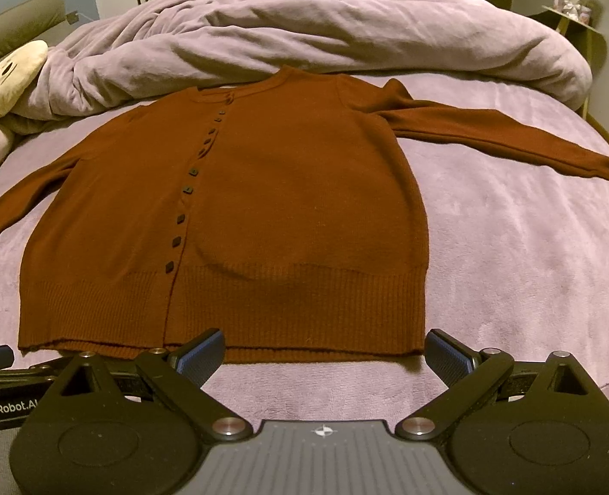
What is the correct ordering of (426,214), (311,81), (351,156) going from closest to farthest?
1. (426,214)
2. (351,156)
3. (311,81)

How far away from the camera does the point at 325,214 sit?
0.289m

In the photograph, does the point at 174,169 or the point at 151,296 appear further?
the point at 174,169

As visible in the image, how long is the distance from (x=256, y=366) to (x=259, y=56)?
53.8 centimetres

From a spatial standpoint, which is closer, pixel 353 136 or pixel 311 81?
pixel 353 136

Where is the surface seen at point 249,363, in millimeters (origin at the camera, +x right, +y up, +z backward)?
(-42, -87, -229)

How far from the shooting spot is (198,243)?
0.895ft

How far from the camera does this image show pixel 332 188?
0.308m

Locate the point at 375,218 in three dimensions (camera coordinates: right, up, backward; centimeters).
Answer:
(6.4, 2.6, -28.6)

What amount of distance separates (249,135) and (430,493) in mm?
395

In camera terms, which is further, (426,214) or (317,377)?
(426,214)

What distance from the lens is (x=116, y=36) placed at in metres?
0.688

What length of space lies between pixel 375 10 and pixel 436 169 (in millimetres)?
384

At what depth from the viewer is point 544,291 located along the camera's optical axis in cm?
22.9

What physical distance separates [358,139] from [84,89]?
653 millimetres

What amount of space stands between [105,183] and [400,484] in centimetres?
42.1

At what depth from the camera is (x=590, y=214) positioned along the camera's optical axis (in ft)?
0.895

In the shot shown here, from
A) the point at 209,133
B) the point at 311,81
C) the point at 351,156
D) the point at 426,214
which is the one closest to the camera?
the point at 426,214

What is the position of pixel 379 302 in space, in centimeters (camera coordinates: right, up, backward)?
(5.8, -4.2, -24.1)

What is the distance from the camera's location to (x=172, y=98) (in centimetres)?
51.5

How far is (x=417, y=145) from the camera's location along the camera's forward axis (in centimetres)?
36.7

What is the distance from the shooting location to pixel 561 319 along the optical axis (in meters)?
0.212

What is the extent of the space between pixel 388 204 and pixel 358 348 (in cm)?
14.0
